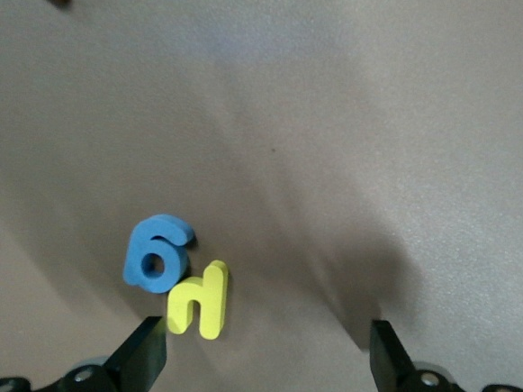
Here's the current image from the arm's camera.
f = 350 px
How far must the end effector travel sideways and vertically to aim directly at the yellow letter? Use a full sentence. In the plane perpendicular to the gripper's axis, the tool must move to align with the yellow letter by 23 mm left and 30 mm up.
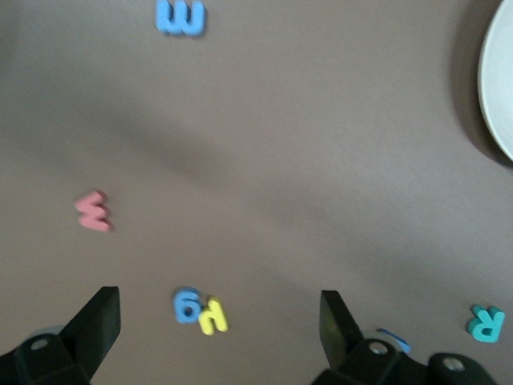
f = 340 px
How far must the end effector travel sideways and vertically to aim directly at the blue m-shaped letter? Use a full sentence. In the plane perpendicular to the gripper's axis, the tool must move to align with the blue m-shaped letter by 38 mm left and 175 mm up.
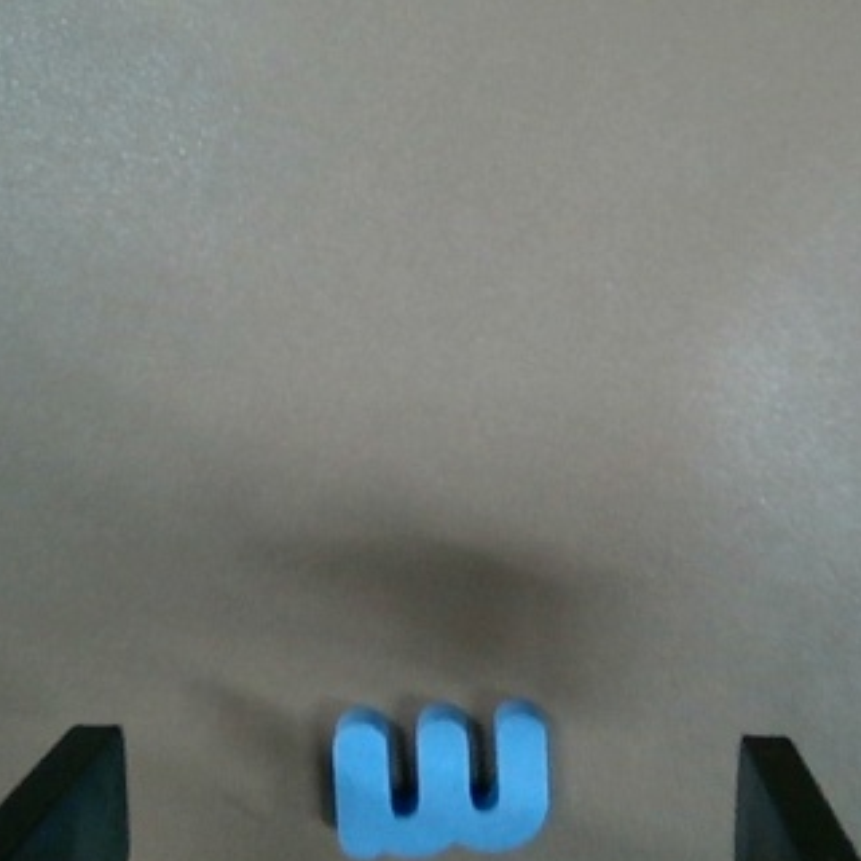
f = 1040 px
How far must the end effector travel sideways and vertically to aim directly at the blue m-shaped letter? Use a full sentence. In the plane perpendicular to the gripper's axis, the tool must move to align with the blue m-shaped letter by 10 mm right and 12 mm down.
